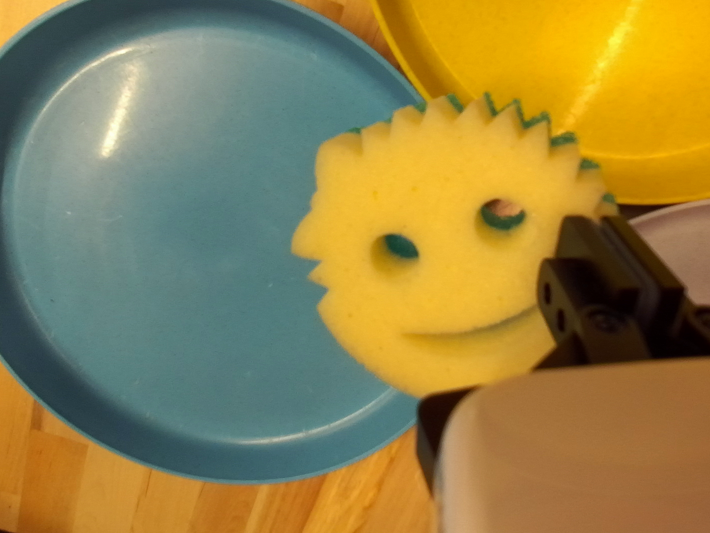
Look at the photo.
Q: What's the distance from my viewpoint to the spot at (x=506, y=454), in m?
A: It's about 0.067 m away.
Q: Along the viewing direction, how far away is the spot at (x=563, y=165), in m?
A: Depth: 0.145 m.
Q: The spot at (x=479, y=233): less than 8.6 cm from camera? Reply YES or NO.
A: NO
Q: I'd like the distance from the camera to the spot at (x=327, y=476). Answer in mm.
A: Approximately 323 mm.
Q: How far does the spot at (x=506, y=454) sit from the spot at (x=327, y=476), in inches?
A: Close to 11.0 in.
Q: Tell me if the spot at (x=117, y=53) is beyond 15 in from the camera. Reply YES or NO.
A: NO
